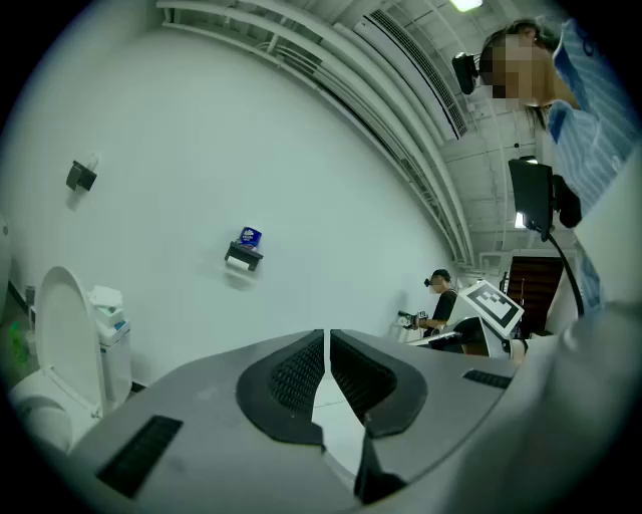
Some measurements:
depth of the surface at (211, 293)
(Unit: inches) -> The surface at (211, 293) sits about 25.9 in away.
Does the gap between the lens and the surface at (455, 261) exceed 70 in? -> yes
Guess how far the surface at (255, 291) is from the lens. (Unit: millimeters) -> 783 mm, roughly.
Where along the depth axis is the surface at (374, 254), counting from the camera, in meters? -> It's 1.315 m away.
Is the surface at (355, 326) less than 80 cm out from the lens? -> no
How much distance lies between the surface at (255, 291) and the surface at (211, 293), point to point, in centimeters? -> Straight line: 23.3 cm.
